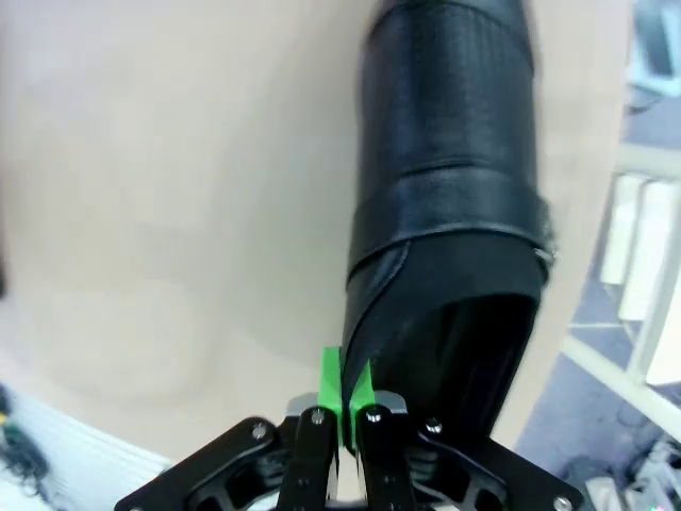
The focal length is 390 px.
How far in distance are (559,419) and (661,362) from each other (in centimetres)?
98.6

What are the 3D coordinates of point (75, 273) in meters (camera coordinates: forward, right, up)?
(0.258, -0.211, -0.008)

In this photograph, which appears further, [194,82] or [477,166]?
[194,82]

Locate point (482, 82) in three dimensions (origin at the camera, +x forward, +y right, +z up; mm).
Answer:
(115, 48, 61)

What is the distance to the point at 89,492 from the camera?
604mm

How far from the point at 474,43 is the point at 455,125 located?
37 millimetres

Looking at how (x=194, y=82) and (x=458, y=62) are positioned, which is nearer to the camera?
(x=458, y=62)

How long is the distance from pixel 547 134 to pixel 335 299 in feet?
0.524

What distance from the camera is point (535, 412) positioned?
1.258m

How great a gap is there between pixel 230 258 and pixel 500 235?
0.175m

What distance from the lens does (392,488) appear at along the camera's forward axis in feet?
0.256

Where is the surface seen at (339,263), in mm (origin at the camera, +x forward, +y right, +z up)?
(230, 0, 0)

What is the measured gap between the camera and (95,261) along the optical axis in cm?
25.2

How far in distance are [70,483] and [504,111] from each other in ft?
3.241

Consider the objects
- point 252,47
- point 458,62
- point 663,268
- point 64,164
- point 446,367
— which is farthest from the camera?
point 663,268

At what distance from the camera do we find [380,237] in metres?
0.114

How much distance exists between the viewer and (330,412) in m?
0.108

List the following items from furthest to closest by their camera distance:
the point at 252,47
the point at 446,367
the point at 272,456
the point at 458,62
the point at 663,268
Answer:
the point at 663,268
the point at 252,47
the point at 446,367
the point at 458,62
the point at 272,456

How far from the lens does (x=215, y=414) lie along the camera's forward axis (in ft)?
0.932

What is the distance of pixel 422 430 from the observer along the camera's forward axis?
9.8 centimetres

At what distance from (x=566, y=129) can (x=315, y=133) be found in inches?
5.66

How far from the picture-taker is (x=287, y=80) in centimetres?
19.6

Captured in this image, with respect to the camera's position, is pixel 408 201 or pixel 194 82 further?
pixel 194 82
